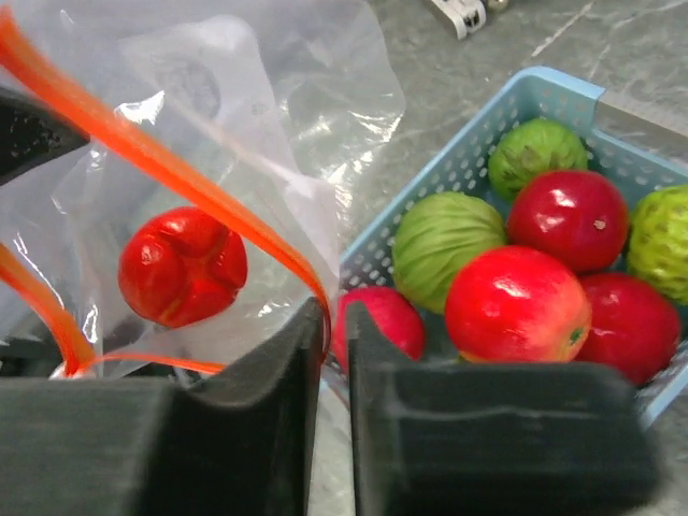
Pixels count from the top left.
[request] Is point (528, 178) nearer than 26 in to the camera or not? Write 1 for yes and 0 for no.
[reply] 1
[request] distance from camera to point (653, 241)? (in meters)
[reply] 0.261 m
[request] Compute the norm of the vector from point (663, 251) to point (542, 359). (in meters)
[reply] 0.111 m
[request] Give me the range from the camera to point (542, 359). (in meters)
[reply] 0.223 m
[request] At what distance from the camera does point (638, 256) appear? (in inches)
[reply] 10.7 in
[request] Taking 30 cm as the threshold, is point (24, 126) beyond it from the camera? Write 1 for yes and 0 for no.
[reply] 0
